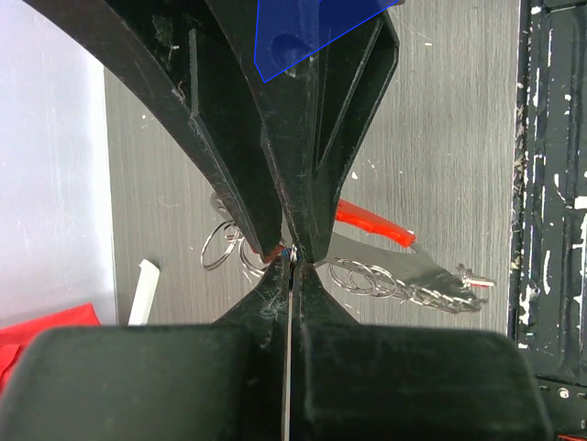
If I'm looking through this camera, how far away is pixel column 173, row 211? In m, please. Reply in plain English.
0.650 metres or so.
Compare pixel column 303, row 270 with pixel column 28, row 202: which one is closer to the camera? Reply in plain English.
Pixel column 303, row 270 is the nearer one.
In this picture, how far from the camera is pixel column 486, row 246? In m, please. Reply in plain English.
About 0.429 metres.
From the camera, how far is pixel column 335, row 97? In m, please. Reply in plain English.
Looks like 0.106 metres.
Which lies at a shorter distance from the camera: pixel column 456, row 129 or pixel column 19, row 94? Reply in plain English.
Closer: pixel column 456, row 129
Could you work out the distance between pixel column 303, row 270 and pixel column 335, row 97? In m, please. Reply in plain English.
~0.057 metres
